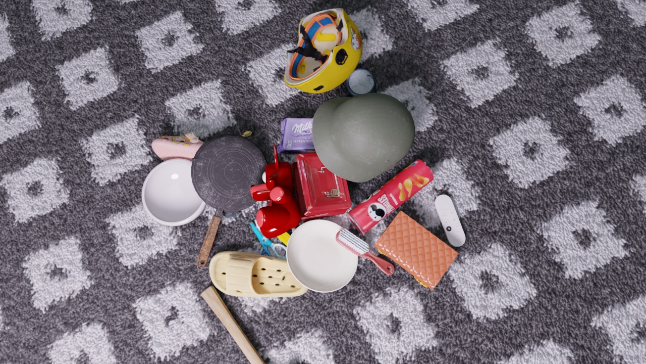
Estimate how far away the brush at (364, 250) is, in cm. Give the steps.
Opposite edges: (337, 232), (394, 271)
True span parallel to the image plane: about 17.0 cm
Span in the image = sqrt((394 - 337)^2 + (271 - 232)^2) = 69 px
Focal length: about 460 px
Depth = focal length * true span / span in the image = 460 * 17.0 / 69 = 113.3 cm
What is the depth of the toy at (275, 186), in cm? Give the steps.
Opposite edges: (273, 145), (292, 228)
True span parallel to the image plane: about 20.9 cm
Span in the image = sqrt((292 - 273)^2 + (228 - 145)^2) = 85 px
Depth = focal length * true span / span in the image = 460 * 20.9 / 85 = 113.1 cm
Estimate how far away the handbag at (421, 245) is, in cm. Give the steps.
Opposite edges: (386, 228), (445, 272)
True span parallel to the image plane: about 18.1 cm
Span in the image = sqrt((445 - 386)^2 + (272 - 228)^2) = 74 px
Depth = focal length * true span / span in the image = 460 * 18.1 / 74 = 112.5 cm
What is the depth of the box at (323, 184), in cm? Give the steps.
Opposite edges: (314, 152), (324, 216)
True span parallel to the image plane: about 16.6 cm
Span in the image = sqrt((324 - 314)^2 + (216 - 152)^2) = 65 px
Depth = focal length * true span / span in the image = 460 * 16.6 / 65 = 117.5 cm
